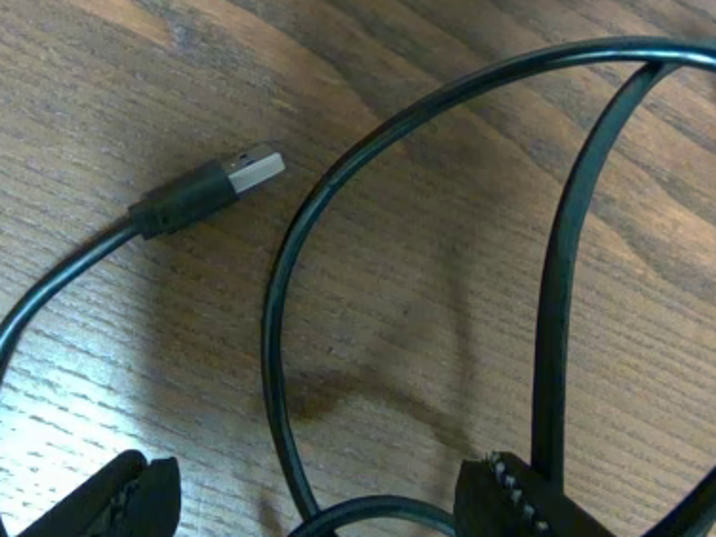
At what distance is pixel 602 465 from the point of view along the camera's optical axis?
171 millimetres

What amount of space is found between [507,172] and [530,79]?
0.025 meters

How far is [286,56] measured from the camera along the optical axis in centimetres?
14.6

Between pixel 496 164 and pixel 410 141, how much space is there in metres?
0.023

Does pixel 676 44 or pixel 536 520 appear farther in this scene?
pixel 676 44

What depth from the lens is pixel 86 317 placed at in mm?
139

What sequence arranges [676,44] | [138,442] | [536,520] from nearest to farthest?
1. [536,520]
2. [138,442]
3. [676,44]

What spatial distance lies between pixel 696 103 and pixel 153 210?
0.478 feet

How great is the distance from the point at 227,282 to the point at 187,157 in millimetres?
31

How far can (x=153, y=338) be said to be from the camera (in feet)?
0.467

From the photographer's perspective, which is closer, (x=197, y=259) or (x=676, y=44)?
(x=197, y=259)

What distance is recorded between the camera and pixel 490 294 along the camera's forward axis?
16.1 cm

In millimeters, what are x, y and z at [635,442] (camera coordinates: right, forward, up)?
(75, 173, -48)

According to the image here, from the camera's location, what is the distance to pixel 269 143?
0.146m

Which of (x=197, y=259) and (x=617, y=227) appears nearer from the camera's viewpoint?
(x=197, y=259)

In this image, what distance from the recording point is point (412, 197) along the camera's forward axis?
0.155m

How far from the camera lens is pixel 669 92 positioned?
0.559 ft

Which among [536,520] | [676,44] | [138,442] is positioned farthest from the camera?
[676,44]

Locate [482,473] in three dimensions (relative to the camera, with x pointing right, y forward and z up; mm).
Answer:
(17, 87, -28)

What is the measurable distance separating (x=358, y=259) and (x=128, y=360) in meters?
0.060

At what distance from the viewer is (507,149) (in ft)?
0.527

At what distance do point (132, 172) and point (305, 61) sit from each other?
4.9 centimetres

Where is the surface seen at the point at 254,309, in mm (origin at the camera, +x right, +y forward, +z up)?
(-25, 147, -10)
